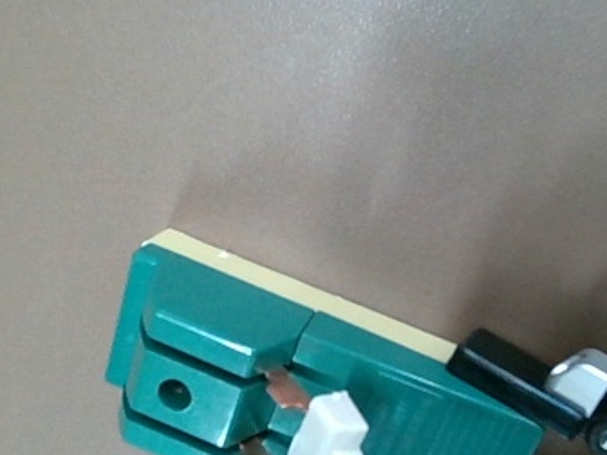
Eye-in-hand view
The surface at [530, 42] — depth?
175 mm

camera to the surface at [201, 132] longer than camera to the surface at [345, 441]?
yes

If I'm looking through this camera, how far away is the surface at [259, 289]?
192 mm

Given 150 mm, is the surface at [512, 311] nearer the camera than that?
no

